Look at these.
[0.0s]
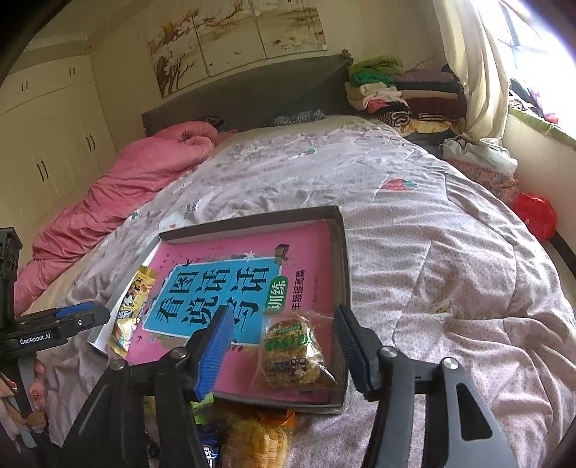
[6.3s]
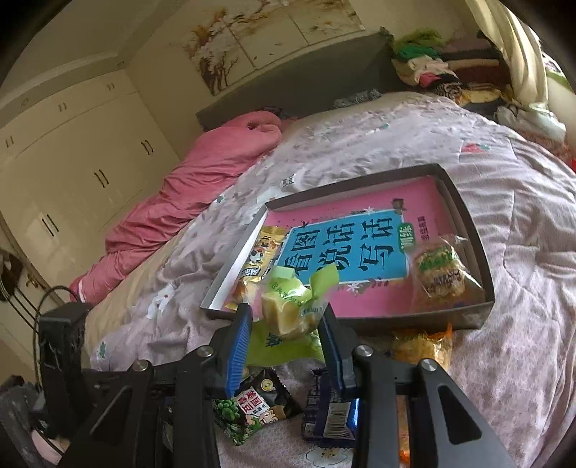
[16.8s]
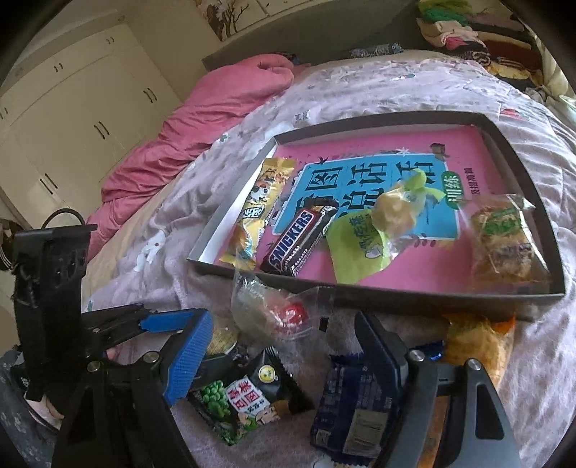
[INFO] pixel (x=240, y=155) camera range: 0.37 m
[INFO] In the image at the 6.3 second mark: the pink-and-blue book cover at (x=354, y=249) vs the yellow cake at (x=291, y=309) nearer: the yellow cake
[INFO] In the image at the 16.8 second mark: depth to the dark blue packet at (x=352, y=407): 0.09 m
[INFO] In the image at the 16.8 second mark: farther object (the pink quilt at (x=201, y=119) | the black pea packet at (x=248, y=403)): the pink quilt
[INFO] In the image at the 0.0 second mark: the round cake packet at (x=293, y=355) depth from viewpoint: 0.14 m
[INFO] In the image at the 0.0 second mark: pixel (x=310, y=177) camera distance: 0.48 m
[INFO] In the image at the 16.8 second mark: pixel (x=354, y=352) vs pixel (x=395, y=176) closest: pixel (x=354, y=352)
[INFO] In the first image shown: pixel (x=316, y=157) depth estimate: 0.60 m
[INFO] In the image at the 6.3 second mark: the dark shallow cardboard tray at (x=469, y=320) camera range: 0.11 m
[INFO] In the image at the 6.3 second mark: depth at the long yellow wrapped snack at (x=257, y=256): 0.26 m
